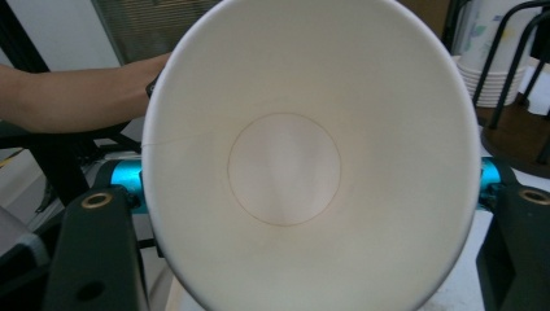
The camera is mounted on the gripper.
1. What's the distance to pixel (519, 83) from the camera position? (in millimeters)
335 mm
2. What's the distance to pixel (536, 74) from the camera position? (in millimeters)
336 mm
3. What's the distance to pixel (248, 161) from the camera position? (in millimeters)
102 mm
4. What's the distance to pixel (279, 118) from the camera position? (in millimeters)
104 mm
